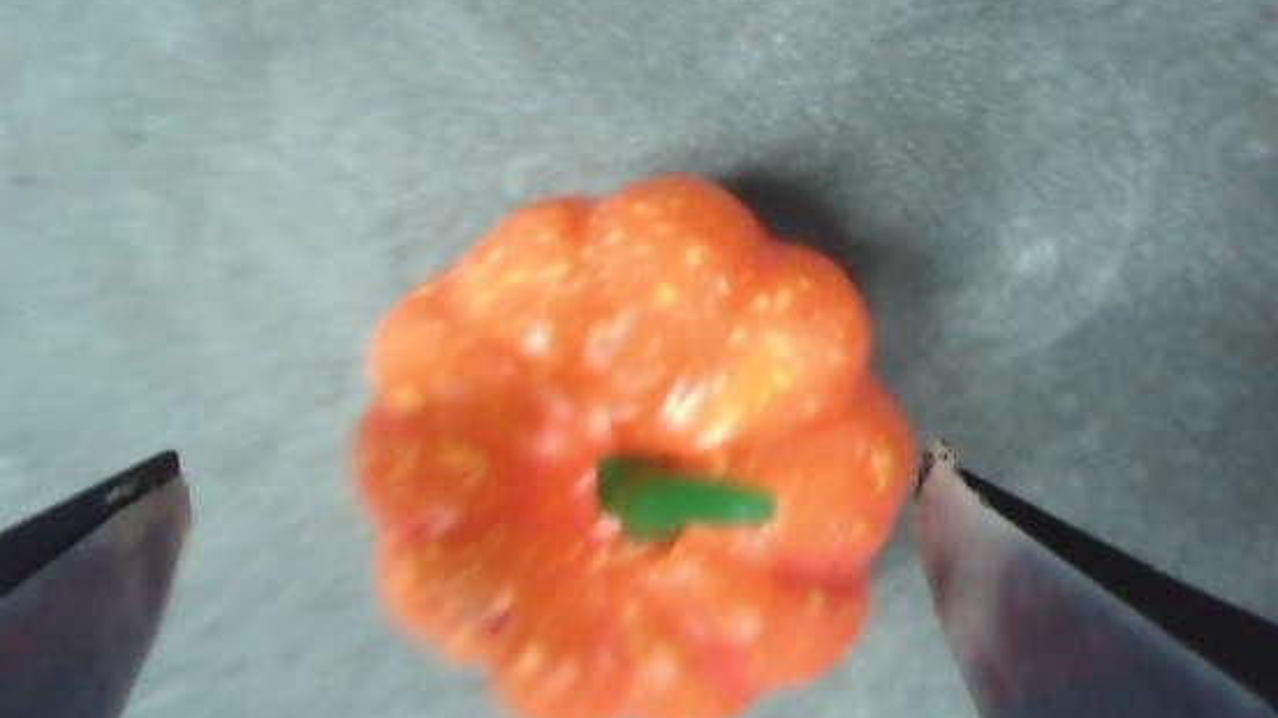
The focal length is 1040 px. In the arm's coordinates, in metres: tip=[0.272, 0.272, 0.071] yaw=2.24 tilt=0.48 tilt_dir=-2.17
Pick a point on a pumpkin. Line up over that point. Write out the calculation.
Pumpkin: pixel (635, 452)
Spot straight below the gripper: (565, 472)
Offset right in the image ≈ 0.010 m
Offset up in the image ≈ 0.003 m
Image right, in the arm's axes = (cos(yaw), sin(yaw)) = (cos(2.24), sin(2.24)) = (-0.620, 0.784)
Image up, in the arm's axes = (-sin(yaw), cos(yaw)) = (-0.784, -0.620)
Move = offset right × image right + offset up × image up = 0.010 × (-0.620, 0.784) + 0.003 × (-0.784, -0.620) = (-0.009, 0.006) m
New position = tip + move = (0.272, 0.272) + (-0.009, 0.006) = (0.263, 0.278) m
Distance to move = √((-0.009)² + 0.006²) = 0.011 m
Lined up before the move (within 0.02 m)? 0.011 < 0.02, so yes
